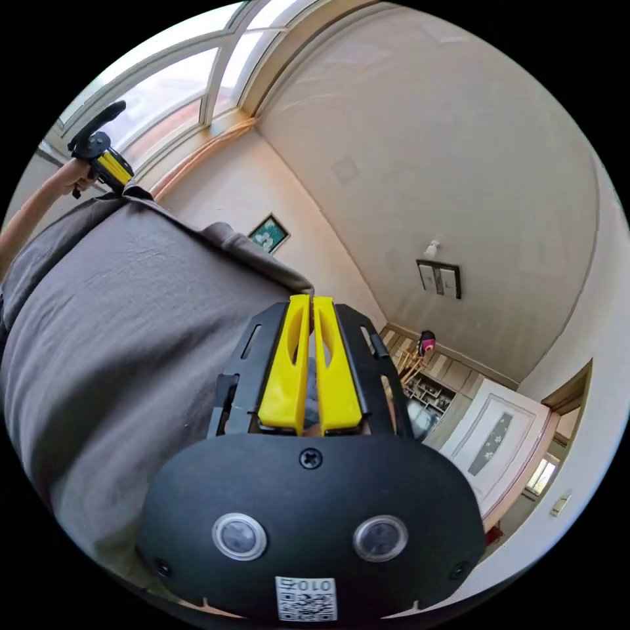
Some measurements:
From this vantage point, how far off is pixel (308, 256)?
A) 10.06 m
B) 3.03 m
C) 5.52 m
D) 18.33 m
B
How far is pixel (287, 204) away from pixel (308, 256)?
A) 0.94 m
B) 1.35 m
C) 0.65 m
A
Give the depth of pixel (287, 204) relative to the camera.
A) 2.58 m
B) 6.12 m
C) 3.97 m
D) 9.44 m
A
What's the distance from my viewpoint to pixel (266, 204)?
A) 2.42 m
B) 1.10 m
A
